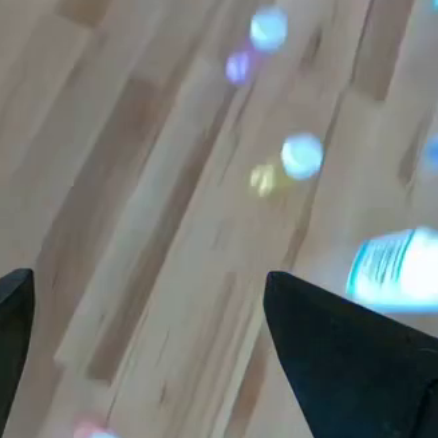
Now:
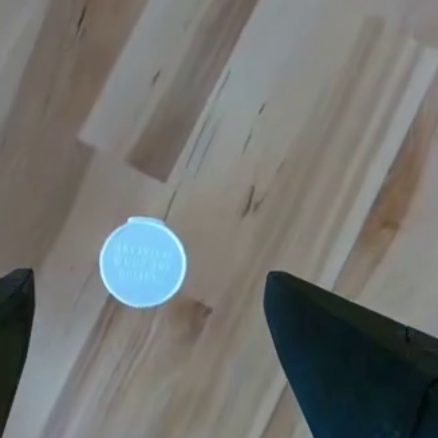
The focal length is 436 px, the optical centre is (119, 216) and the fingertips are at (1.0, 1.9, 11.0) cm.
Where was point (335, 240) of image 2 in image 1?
[219, 413]
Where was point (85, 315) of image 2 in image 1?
out of view
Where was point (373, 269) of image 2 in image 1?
[244, 430]
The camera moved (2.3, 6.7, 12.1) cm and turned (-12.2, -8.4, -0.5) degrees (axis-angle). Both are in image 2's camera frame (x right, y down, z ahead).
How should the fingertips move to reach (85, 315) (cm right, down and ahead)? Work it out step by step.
Same point in image 1: out of view, so can't triangulate
Depth by eye ≈ 19.2 cm
Right of the camera = (x - centre x) × depth / focal length = (85 - 119) × 19.2 / 436 = -1.5 cm
Down from the camera = (y - centre y) × depth / focal length = (315 - 216) × 19.2 / 436 = 4.4 cm
Offset = (right, down, depth) - fingertips = (-1.5, 4.4, 19.2) - (1.0, 1.9, 11.0) = (-2.5, 2.5, 8.2) cm
Between the fingers? no
